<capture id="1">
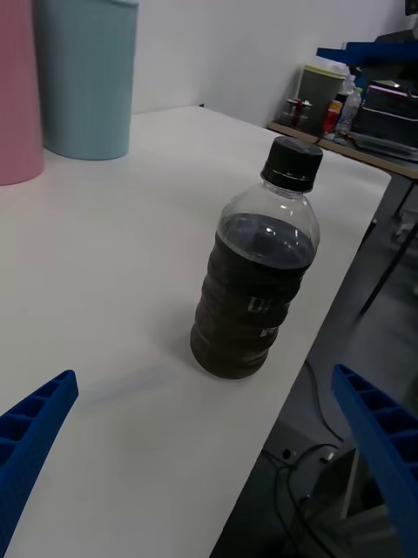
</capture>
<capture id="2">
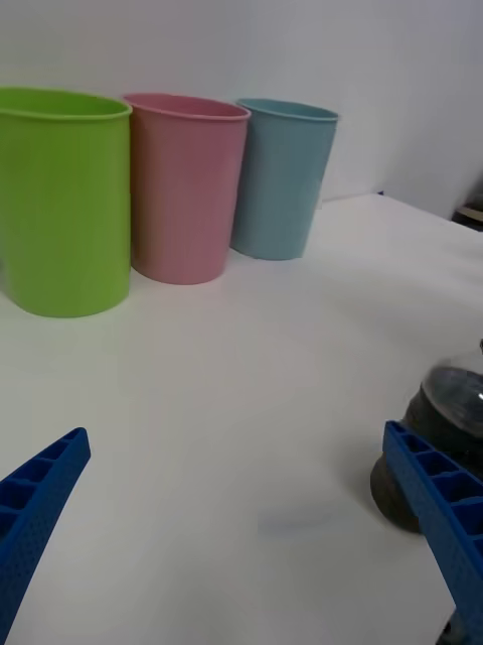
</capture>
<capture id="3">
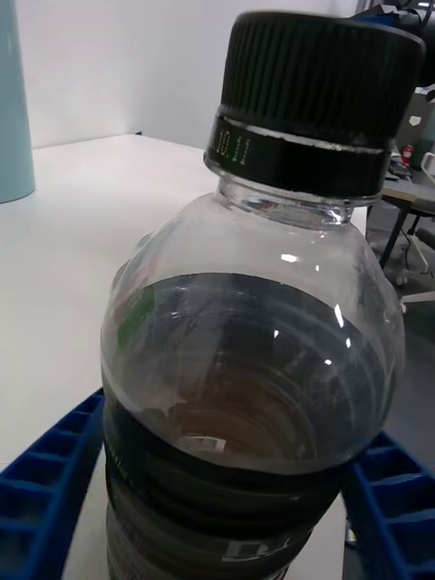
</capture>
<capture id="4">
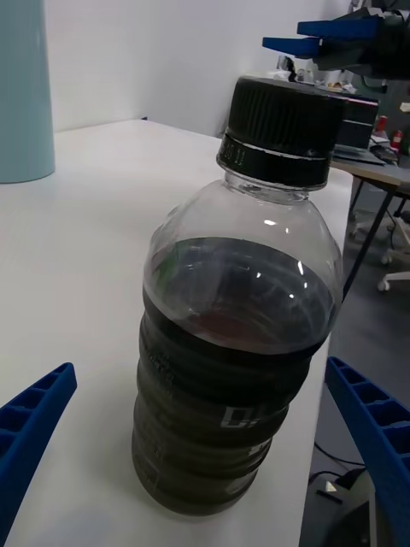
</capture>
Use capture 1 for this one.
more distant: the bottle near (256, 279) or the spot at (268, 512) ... the spot at (268, 512)
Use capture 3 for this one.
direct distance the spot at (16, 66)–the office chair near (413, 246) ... 2794 mm
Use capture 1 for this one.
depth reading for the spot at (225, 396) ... 268 mm
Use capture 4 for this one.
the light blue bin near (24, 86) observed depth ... 413 mm
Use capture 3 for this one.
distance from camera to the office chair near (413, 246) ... 2622 mm
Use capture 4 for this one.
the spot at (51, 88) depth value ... 651 mm
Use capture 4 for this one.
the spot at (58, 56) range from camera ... 638 mm
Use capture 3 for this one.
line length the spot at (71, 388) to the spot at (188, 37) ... 1080 mm
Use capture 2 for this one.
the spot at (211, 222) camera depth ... 537 mm
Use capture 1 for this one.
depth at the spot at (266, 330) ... 247 mm
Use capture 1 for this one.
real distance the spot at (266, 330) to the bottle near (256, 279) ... 52 mm
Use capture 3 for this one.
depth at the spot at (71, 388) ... 215 mm
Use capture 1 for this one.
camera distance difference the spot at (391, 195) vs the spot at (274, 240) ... 2983 mm
